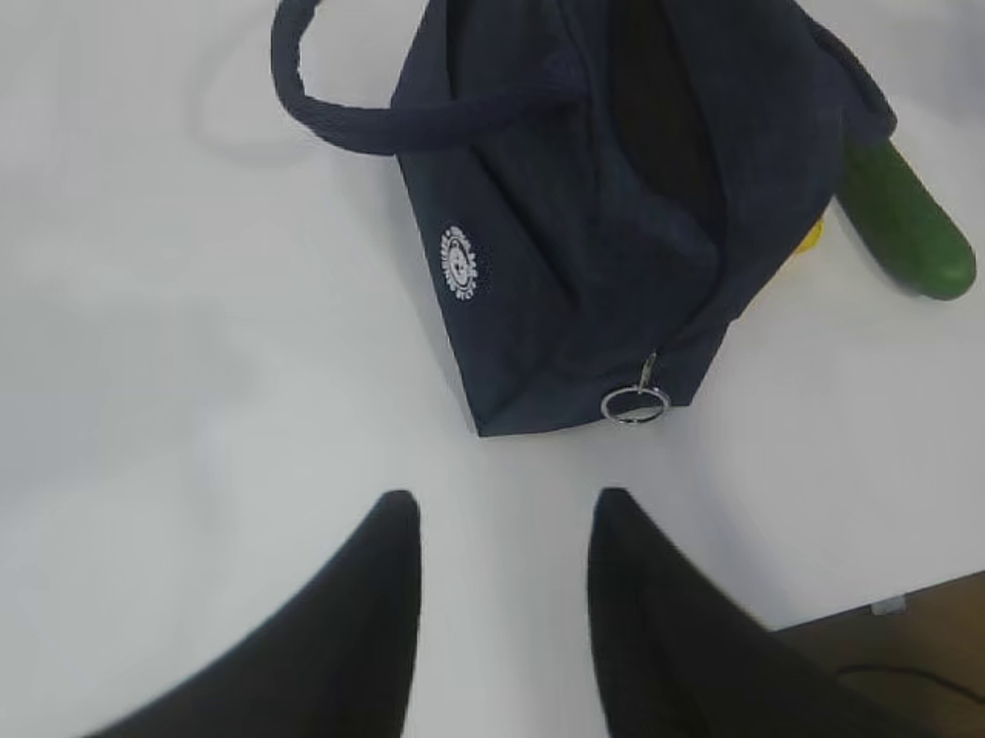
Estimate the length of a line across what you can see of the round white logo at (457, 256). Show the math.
Real size ~ 3.2 cm
Edge pixels: (453, 226), (464, 301)
Size in the image = sqrt((464 - 453)**2 + (301 - 226)**2) = 76 px
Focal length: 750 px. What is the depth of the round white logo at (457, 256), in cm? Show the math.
Distance = focal length * real size / size in the image = 750 * 3.2 / 76 = 31.6 cm
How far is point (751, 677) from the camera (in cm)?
7.1
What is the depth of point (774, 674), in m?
0.072
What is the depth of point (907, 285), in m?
0.478
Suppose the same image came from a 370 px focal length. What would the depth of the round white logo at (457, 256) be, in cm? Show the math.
Distance = focal length * real size / size in the image = 370 * 3.2 / 76 = 15.6 cm
